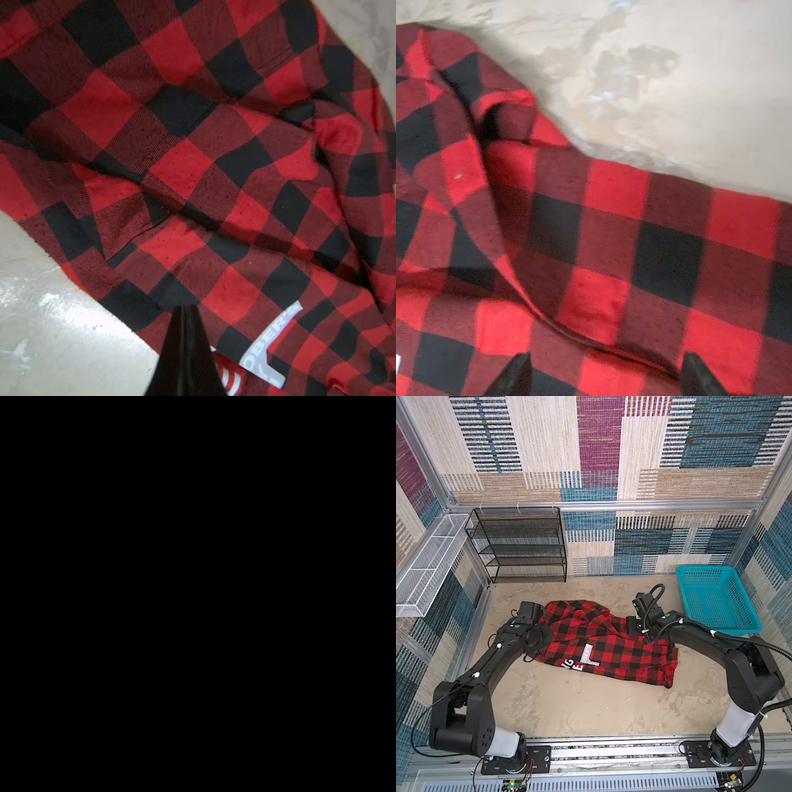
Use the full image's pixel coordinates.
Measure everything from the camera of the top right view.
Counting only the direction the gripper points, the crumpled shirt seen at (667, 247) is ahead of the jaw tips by 7.7 cm.
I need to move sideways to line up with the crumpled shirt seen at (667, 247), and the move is 3.9 cm to the right.
